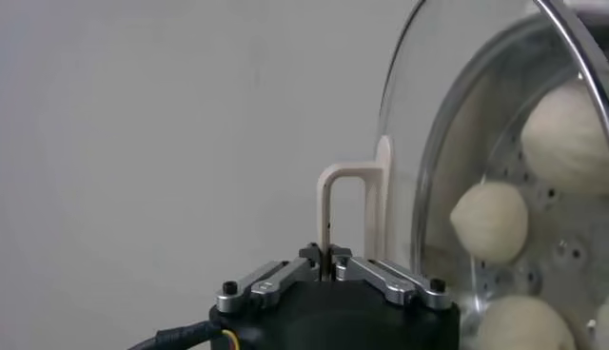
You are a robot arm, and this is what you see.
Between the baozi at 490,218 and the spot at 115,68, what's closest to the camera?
The baozi at 490,218.
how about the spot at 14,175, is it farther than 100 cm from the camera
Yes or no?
No.
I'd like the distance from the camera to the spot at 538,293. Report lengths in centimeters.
25.6 cm.
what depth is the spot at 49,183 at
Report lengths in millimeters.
523 mm.
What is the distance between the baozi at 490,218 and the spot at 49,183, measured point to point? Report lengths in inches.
25.5 in.
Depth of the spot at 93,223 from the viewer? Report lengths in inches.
20.8 in.
